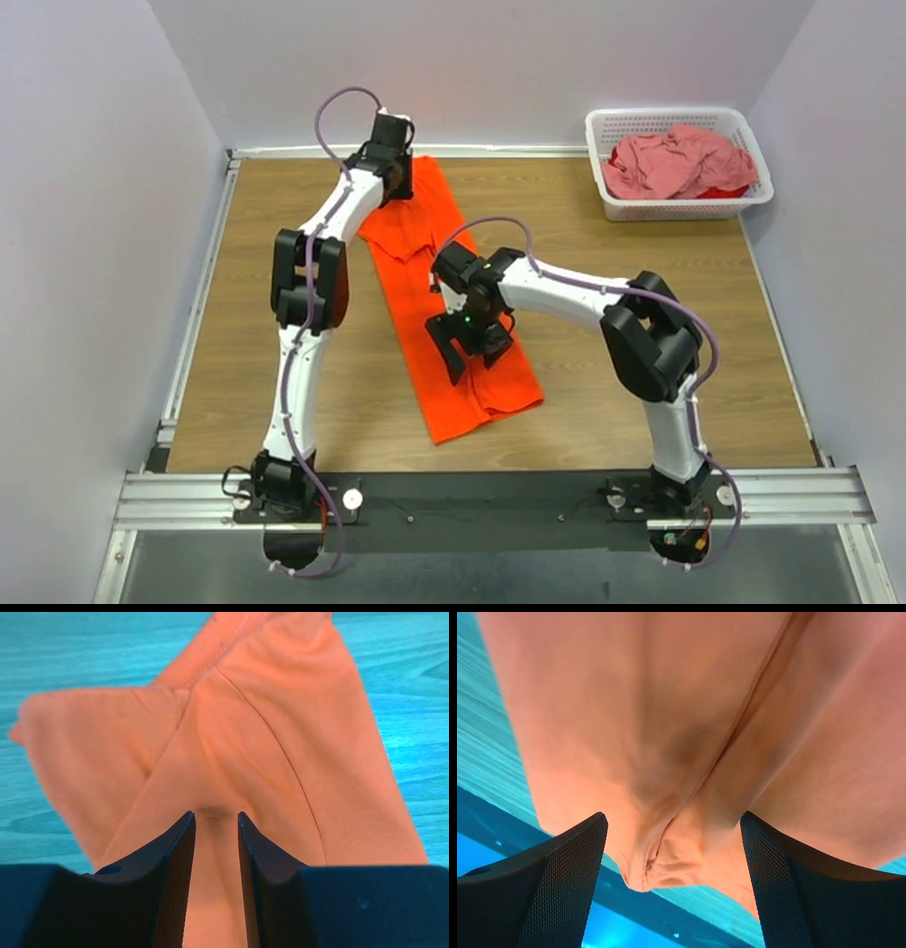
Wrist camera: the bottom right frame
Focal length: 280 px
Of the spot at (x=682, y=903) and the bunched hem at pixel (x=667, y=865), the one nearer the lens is the bunched hem at pixel (x=667, y=865).
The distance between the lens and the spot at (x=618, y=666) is 112 mm.
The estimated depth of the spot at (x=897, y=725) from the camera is 96 mm.
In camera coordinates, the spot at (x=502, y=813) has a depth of 261 mm.
